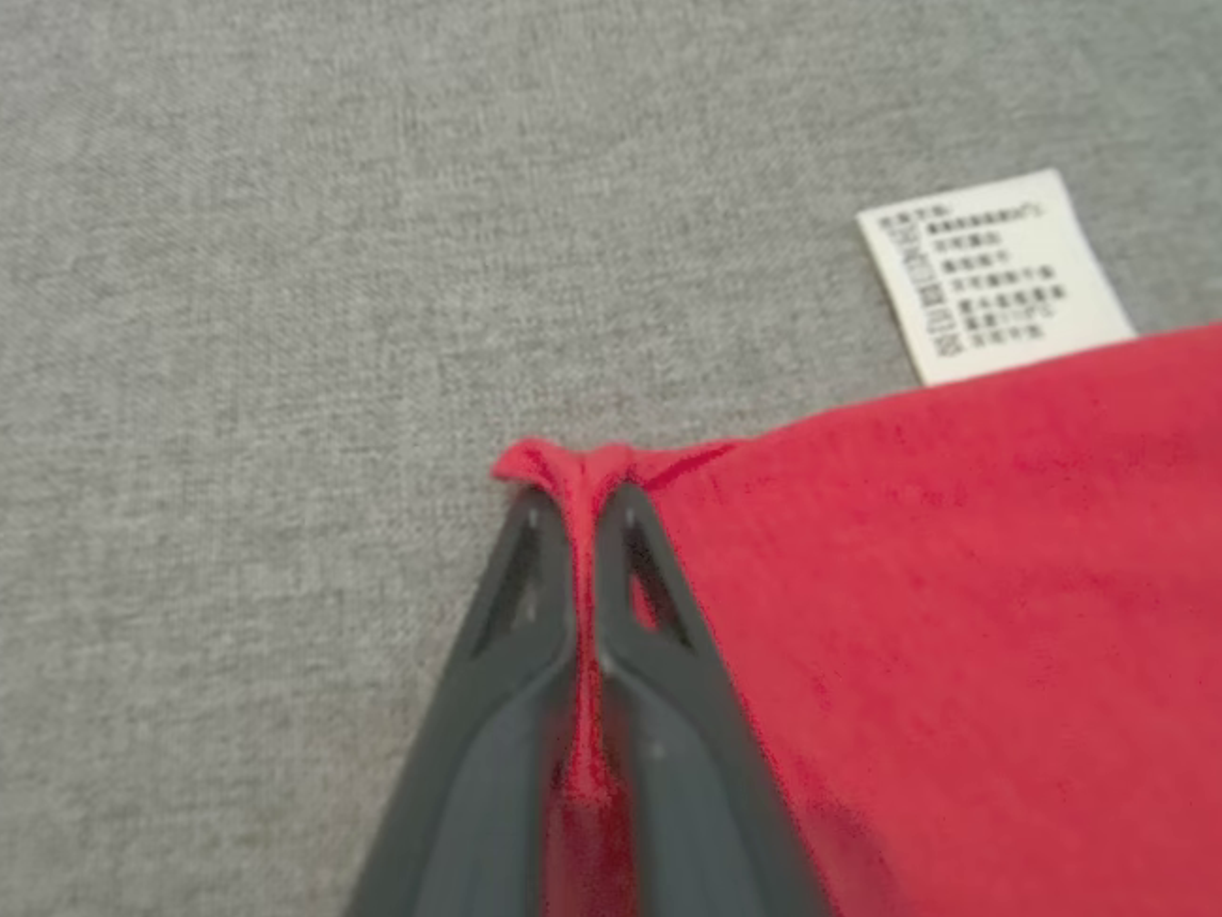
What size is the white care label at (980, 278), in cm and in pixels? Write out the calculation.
Physical span ≈ 2.7 cm
Edge pixels: (892, 300), (1091, 251)
Span in the image = √((1091 - 892)² + (300 - 251)²) = 205 px
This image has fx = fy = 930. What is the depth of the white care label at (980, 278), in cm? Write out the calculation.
Depth = focal length · physical span / span in the image = 930 · 2.7 / 205 = 12.2 cm
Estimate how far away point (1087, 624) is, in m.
0.10
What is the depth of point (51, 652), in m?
0.10
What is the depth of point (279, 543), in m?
0.10
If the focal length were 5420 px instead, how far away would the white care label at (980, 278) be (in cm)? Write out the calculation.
Depth = focal length · physical span / span in the image = 5420 · 2.7 / 205 = 71.4 cm
